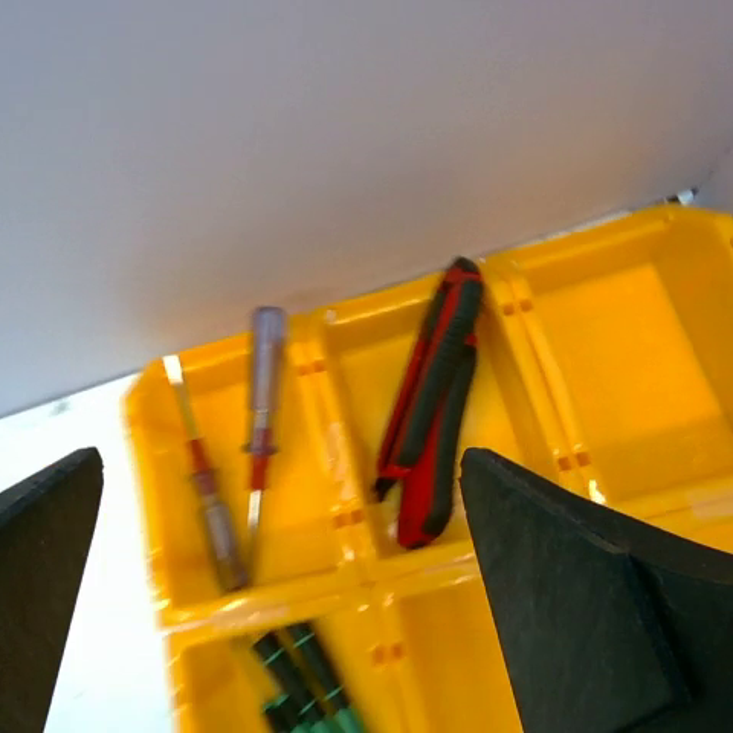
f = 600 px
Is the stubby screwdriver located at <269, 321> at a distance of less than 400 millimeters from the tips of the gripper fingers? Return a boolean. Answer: True
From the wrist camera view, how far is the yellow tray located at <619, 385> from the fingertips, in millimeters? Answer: Around 321 millimeters to the yellow tray located at <619, 385>.
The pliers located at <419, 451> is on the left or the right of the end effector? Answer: Right.
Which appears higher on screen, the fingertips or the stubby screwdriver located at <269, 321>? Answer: In the frame, the stubby screwdriver located at <269, 321> appears higher than the fingertips.
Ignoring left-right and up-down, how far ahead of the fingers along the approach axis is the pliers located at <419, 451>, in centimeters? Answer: Estimated 12.3 centimeters.
